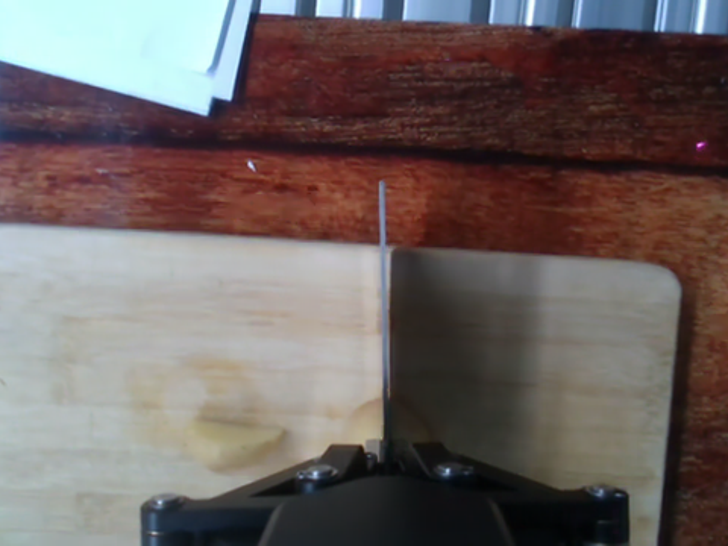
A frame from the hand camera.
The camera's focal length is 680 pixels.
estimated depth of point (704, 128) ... 31.2 cm
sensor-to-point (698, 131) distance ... 31.2 cm
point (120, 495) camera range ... 31.2 cm
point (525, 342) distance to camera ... 30.3 cm
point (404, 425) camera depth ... 30.4 cm
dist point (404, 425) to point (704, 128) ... 19.5 cm
